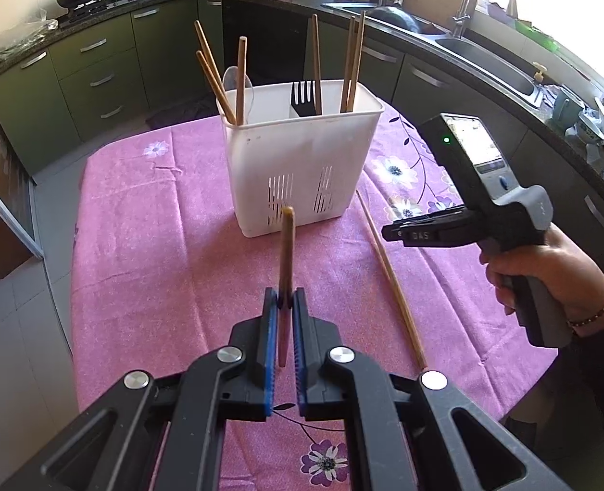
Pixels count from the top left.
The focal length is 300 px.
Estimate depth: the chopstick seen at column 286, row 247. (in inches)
5.1 in
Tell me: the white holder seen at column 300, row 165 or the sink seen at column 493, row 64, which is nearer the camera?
The white holder
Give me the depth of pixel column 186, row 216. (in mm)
346 mm
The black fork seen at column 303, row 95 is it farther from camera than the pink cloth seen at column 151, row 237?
Nope
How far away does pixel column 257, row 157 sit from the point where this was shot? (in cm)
23.6 cm
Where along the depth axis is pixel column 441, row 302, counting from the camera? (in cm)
31.6 cm
